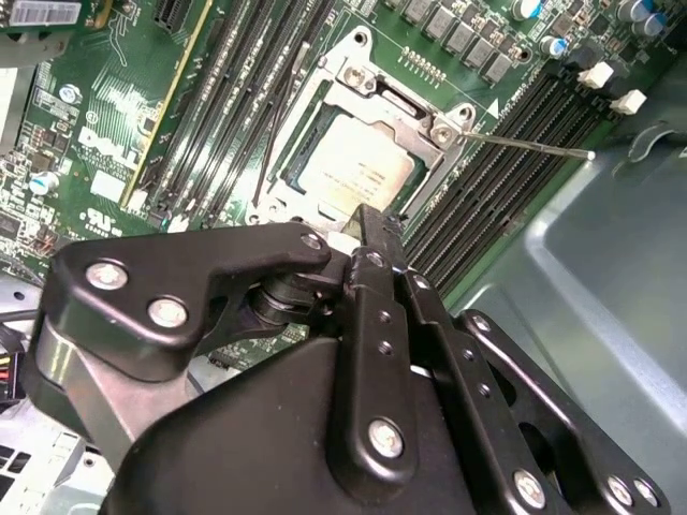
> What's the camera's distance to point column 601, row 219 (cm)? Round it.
Around 18 cm
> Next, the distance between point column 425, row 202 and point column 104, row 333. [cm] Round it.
Around 17 cm
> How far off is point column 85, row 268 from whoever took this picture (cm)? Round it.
Around 7 cm
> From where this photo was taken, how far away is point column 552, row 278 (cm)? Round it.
Around 19 cm
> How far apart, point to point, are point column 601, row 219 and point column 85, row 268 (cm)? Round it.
Around 19 cm
